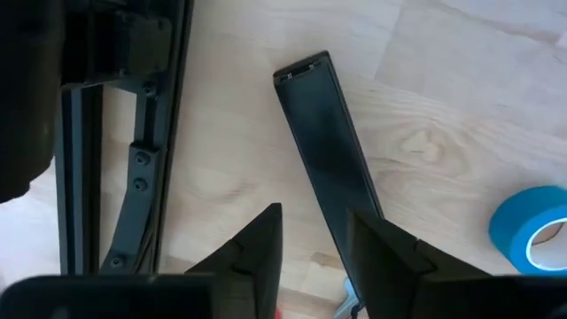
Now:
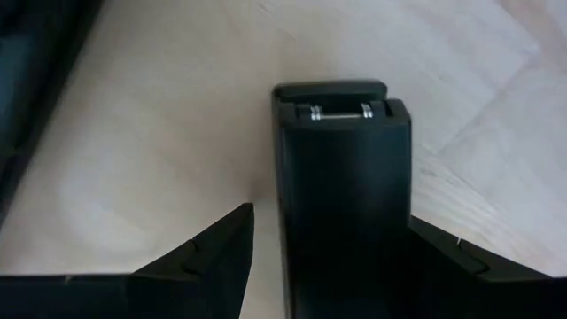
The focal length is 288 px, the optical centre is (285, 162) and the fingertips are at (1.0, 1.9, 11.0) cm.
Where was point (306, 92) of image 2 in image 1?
[286, 69]
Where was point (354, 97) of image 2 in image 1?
[308, 64]
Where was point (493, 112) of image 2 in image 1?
[396, 42]
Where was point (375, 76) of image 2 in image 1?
[319, 49]
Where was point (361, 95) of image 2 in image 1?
[313, 61]
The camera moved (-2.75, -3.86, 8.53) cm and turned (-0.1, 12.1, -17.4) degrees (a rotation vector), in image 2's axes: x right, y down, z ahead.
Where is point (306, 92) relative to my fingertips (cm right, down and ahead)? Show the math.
In image 1: (286, 69)
Lens distortion: small
Corrected for the turn = (286, 69) rotated by (0.1, -12.1, 17.4) degrees = (254, 63)
Disparity in x = 254 − 306 = -52 px
Pixels from centre = 254 − 285 = -31 px
Depth = (focal length × move right − pixels from centre × move ahead) / disparity = (288 × (-2.75) − (-31) × 8.53) / (-52) = (-792 − (-264.43)) / (-52) = -527.57 / (-52) = 10.1 cm
Right of the camera = (x − centre x) × depth / focal length = (306 − 285) × 10.1 / 288 = 0.7 cm
Down from the camera = (y − centre y) × depth / focal length = (92 − 162) × 10.1 / 288 = -2.5 cm
Offset = (right, down, depth) − fingertips = (0.7, -2.5, 10.1) − (1.0, 1.9, 11.0) = (-0.3, -4.4, -0.9) cm
Between the fingers? no
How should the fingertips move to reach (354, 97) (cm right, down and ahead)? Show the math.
In image 1: (308, 64)
Lens distortion: small
Corrected for the turn = (308, 64) rotated by (0.1, -12.1, 17.4) degrees = (276, 66)
Disparity in x = 276 − 354 = -78 px
Pixels from centre = 276 − 285 = -9 px
Depth = (focal length × move right − pixels from centre × move ahead) / disparity = (288 × (-2.75) − (-9) × 8.53) / (-78) = (-792 − (-76.77)) / (-78) = -715.23 / (-78) = 9.2 cm
Right of the camera = (x − centre x) × depth / focal length = (354 − 285) × 9.2 / 288 = 2.2 cm
Down from the camera = (y − centre y) × depth / focal length = (97 − 162) × 9.2 / 288 = -2.1 cm
Offset = (right, down, depth) − fingertips = (2.2, -2.1, 9.2) − (1.0, 1.9, 11.0) = (1.2, -4.0, -1.8) cm
Between the fingers? no
